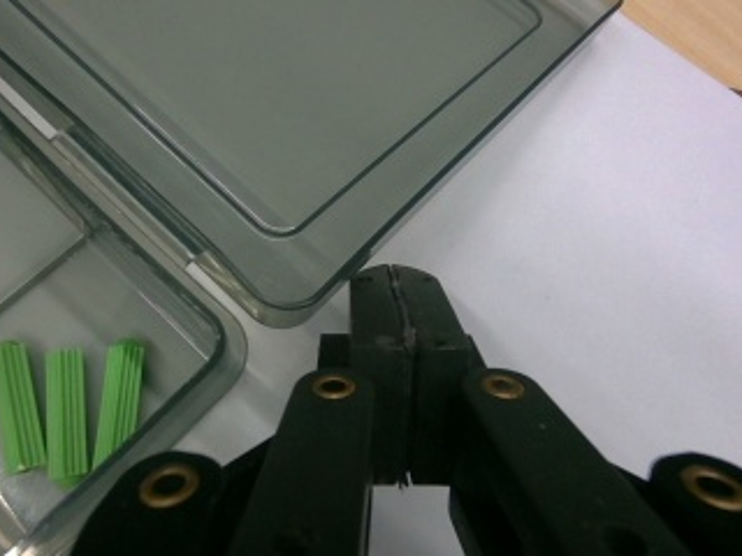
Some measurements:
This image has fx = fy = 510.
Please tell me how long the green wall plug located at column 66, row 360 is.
2.5 centimeters
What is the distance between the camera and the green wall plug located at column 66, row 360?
9.7 centimeters
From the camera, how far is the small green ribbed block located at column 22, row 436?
9.2 centimeters
